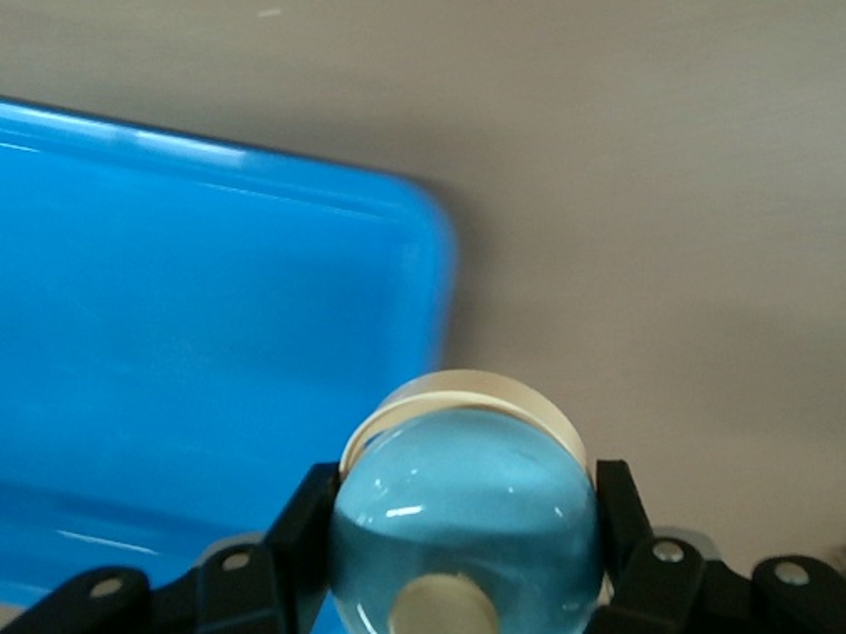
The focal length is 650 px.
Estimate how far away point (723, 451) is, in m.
0.339
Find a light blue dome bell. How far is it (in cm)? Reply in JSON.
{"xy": [468, 519], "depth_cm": 12.2}
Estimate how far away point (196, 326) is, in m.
0.336
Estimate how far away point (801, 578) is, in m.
0.101
